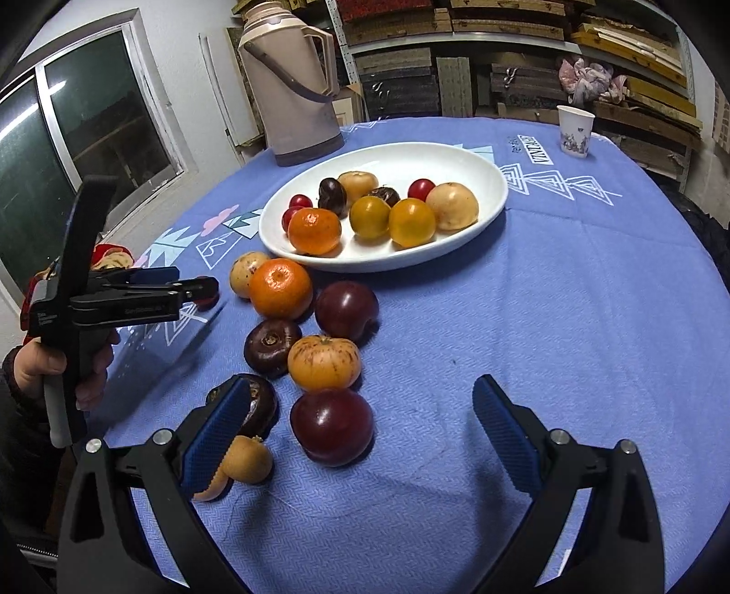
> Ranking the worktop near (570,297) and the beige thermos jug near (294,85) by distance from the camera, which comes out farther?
beige thermos jug
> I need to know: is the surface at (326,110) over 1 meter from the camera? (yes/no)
no
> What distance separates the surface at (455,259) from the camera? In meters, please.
0.217
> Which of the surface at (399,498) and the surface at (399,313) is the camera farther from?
surface at (399,313)
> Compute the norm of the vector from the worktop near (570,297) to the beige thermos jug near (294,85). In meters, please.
0.520
